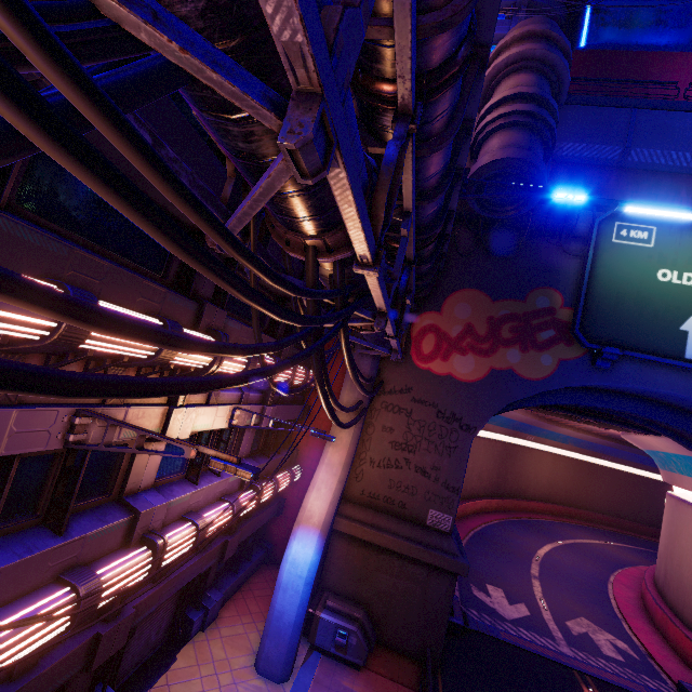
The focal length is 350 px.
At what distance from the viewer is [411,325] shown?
15.3m

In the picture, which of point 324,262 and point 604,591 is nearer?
point 324,262

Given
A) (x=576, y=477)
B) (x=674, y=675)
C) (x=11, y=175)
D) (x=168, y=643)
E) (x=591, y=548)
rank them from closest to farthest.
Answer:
(x=11, y=175) < (x=168, y=643) < (x=674, y=675) < (x=591, y=548) < (x=576, y=477)

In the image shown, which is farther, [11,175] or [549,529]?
[549,529]

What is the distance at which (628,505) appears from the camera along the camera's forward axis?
156 feet

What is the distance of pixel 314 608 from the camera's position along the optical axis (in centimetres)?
1238

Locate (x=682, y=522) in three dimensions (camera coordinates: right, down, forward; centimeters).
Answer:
(2075, 1089, 2131)

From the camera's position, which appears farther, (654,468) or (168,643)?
(654,468)

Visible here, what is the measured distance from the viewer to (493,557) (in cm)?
2536

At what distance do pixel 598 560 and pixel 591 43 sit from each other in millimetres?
43218

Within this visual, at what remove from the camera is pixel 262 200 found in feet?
10.1

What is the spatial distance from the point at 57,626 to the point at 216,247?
21.3 feet

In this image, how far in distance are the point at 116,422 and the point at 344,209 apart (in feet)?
15.7

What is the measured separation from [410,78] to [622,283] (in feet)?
44.5

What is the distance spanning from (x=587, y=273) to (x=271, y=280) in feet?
48.2

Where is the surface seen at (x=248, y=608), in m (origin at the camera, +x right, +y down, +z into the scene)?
(-3.75, 10.04, 13.25)

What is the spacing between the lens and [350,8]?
2129 mm

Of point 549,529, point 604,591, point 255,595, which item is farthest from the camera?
point 549,529

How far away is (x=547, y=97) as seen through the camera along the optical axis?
12094 mm

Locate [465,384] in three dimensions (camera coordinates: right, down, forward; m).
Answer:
(5.01, 1.61, 14.51)

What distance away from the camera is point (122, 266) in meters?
6.12

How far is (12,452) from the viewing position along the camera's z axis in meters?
4.77

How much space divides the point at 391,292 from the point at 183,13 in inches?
215
